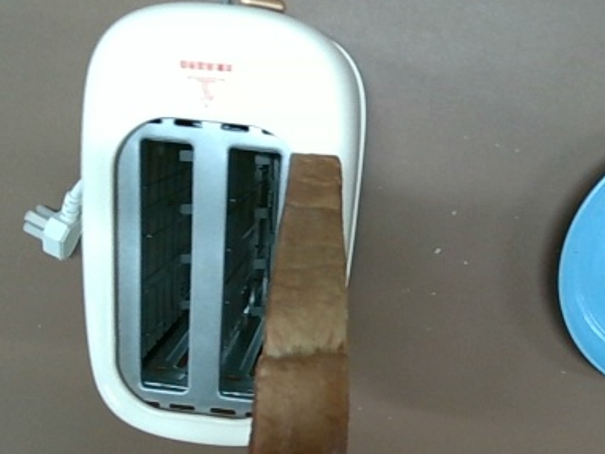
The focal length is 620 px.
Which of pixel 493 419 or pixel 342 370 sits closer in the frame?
pixel 342 370

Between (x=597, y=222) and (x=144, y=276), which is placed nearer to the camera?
(x=144, y=276)

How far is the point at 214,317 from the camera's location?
0.306m

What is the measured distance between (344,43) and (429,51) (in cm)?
5.8

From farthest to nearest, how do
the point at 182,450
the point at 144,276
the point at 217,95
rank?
the point at 182,450, the point at 144,276, the point at 217,95

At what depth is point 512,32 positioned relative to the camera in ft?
1.354

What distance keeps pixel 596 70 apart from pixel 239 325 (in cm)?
29.2

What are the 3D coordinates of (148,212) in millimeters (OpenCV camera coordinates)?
(-75, -6, 306)

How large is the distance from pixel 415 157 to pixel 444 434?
0.223 meters

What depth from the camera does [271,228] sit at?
30.7 cm

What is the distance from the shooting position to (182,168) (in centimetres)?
31.9

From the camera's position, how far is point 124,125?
28.7 centimetres

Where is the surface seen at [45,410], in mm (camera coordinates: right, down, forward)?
(-216, 154, 509)

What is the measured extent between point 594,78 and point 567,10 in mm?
48

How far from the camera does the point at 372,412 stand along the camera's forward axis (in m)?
0.481

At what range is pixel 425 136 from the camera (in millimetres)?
433

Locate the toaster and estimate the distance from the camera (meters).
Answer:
(110,141), 0.290 meters

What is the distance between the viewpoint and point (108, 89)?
0.934 feet
